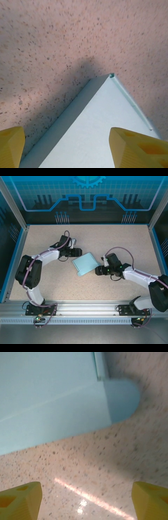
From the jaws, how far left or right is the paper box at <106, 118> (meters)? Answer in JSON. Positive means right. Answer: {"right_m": 0.045}
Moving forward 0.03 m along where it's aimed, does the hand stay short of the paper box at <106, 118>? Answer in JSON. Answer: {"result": true}
